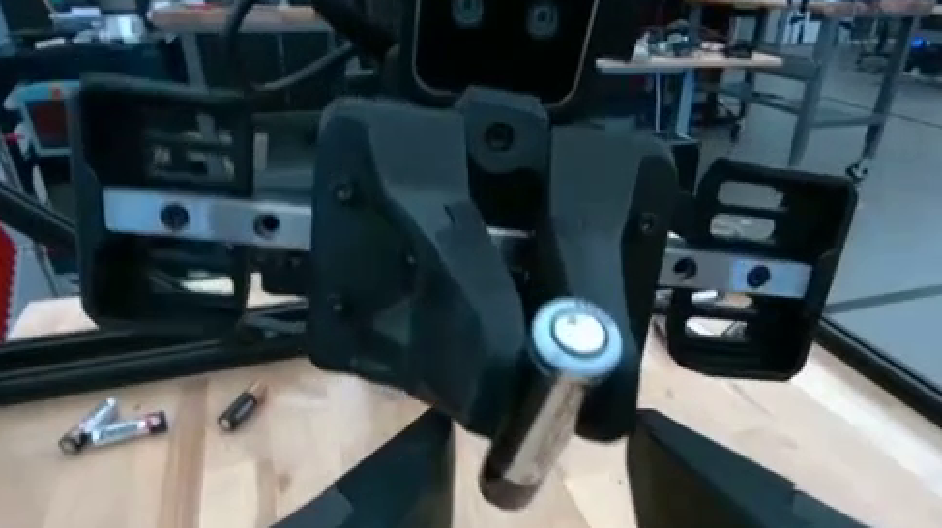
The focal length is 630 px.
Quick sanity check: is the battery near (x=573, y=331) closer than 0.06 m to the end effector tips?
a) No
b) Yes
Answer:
b) Yes
